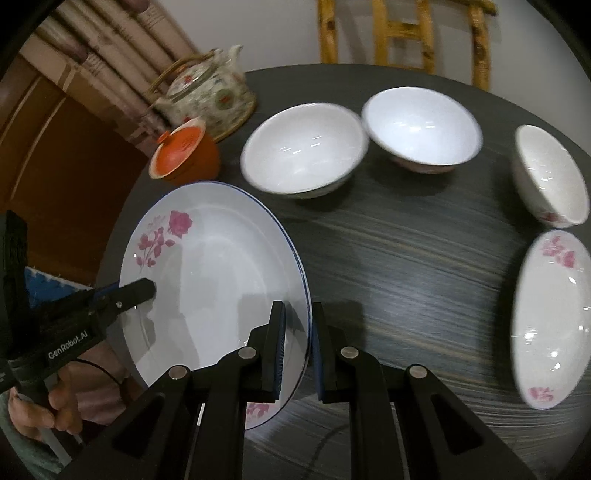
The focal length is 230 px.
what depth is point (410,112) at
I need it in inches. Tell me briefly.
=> Point (410,112) sits 7.1 in from the camera.
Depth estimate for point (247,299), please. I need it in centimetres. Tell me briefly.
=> Along the camera's viewing axis, point (247,299) is 13.8 cm out.
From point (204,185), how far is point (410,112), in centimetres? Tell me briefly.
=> The segment joining point (204,185) and point (410,112) has a length of 20.4 cm.
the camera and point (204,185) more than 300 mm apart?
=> Nope.
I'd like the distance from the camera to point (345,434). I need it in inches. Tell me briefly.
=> The distance between the lens and point (345,434) is 5.5 in.
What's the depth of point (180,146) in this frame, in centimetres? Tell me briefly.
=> The range from the camera to point (180,146) is 20.6 cm.
